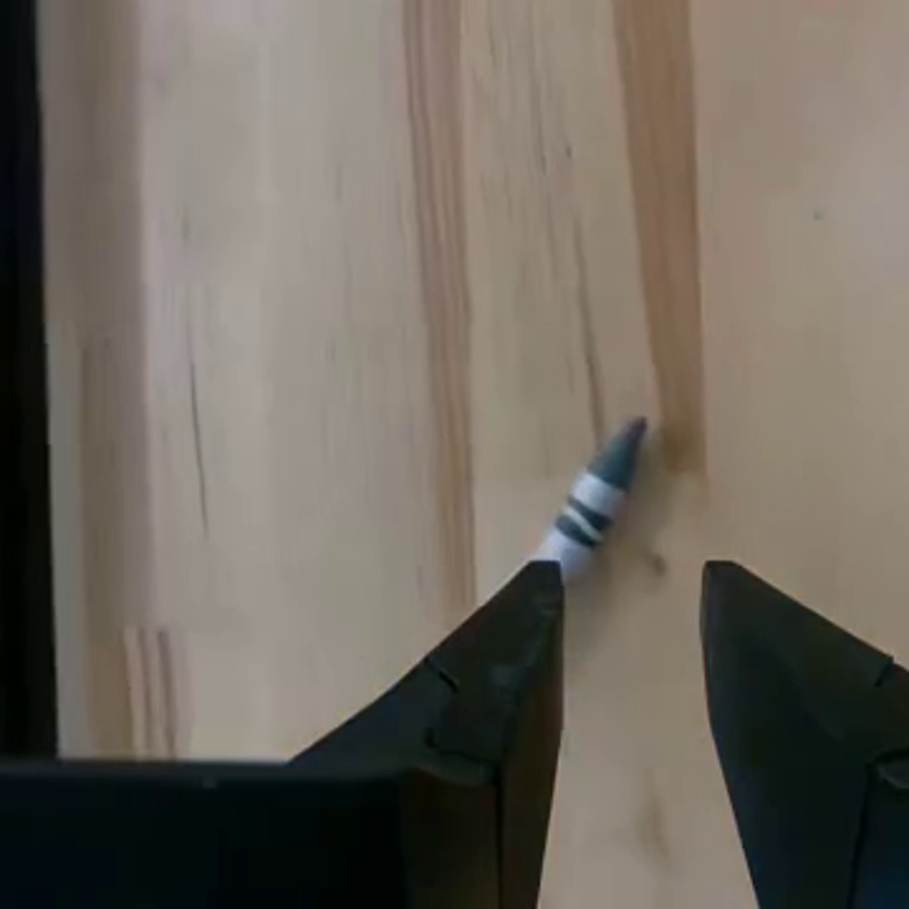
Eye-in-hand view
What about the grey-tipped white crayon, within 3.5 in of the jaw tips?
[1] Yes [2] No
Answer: [1]
